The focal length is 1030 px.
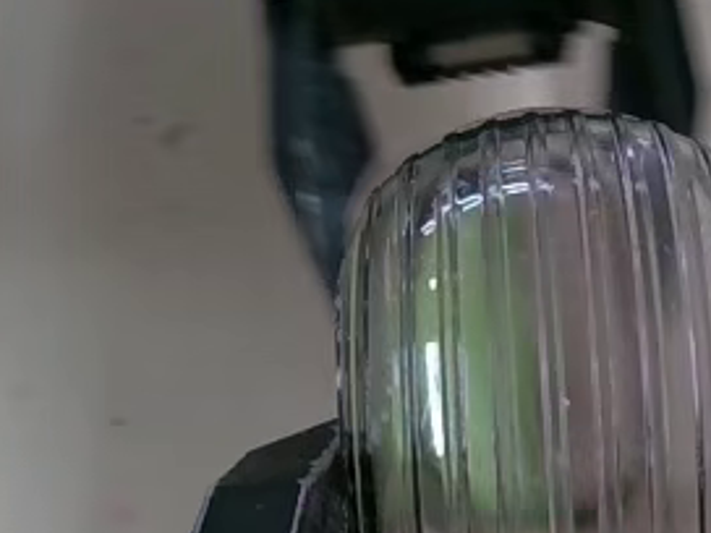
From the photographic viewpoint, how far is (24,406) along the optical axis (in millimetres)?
247

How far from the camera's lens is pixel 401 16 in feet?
0.64

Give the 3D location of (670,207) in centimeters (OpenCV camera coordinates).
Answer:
(2.8, -0.5, 9.1)

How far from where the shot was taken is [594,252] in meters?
0.09

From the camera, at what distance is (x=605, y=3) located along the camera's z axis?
18.6cm

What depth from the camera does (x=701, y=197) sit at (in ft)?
0.30

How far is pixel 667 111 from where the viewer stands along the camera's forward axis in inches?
6.45

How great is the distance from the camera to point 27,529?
0.765ft

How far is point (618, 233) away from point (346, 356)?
0.093 ft

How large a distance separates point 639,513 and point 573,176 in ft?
0.10

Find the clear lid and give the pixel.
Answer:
[571, 448]

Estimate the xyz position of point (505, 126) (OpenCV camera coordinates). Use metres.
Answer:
(0.015, -0.014, 0.101)

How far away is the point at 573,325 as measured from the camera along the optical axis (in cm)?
8.6
